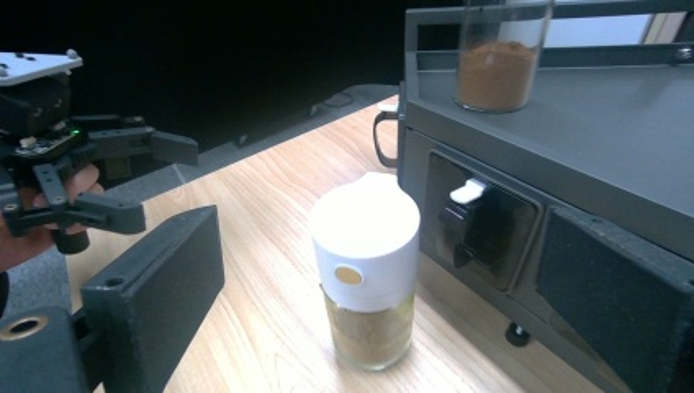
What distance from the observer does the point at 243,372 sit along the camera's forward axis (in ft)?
0.93

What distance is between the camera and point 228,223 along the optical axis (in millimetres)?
425

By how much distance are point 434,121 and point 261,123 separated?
1423 mm

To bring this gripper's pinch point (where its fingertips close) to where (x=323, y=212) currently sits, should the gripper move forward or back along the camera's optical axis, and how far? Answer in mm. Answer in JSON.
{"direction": "forward", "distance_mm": 105}

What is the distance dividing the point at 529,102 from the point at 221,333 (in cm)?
33.2

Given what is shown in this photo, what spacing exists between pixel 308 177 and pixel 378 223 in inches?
11.37

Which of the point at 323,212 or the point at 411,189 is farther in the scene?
the point at 411,189

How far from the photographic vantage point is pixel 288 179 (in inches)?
19.03

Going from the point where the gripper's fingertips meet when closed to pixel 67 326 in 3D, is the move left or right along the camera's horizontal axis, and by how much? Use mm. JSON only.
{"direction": "left", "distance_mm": 54}

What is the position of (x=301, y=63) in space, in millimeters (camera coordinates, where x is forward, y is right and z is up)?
(1500, -185, 570)

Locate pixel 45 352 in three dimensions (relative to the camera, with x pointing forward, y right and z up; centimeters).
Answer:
(5.1, -4.4, -2.3)

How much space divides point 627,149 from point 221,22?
4.369ft

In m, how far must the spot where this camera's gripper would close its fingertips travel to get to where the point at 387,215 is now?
0.10

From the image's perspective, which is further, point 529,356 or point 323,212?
point 529,356

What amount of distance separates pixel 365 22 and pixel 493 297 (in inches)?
59.94

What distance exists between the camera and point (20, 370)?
48mm

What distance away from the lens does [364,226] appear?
0.676 ft

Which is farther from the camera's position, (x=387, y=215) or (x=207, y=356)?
(x=207, y=356)

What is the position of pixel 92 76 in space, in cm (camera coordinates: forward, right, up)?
(112.0, -80.4, 38.7)

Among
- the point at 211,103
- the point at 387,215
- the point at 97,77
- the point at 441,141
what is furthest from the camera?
the point at 211,103

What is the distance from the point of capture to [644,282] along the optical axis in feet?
0.22

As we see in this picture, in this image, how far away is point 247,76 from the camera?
1410mm

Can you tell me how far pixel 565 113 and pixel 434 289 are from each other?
18.3 centimetres

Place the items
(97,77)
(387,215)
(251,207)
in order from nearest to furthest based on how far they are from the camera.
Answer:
(387,215) → (251,207) → (97,77)

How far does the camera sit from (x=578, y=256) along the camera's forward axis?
82 millimetres

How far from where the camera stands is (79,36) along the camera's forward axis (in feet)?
3.45

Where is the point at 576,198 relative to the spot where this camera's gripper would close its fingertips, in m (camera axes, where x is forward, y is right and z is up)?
(0.089, 0.123, 0.008)
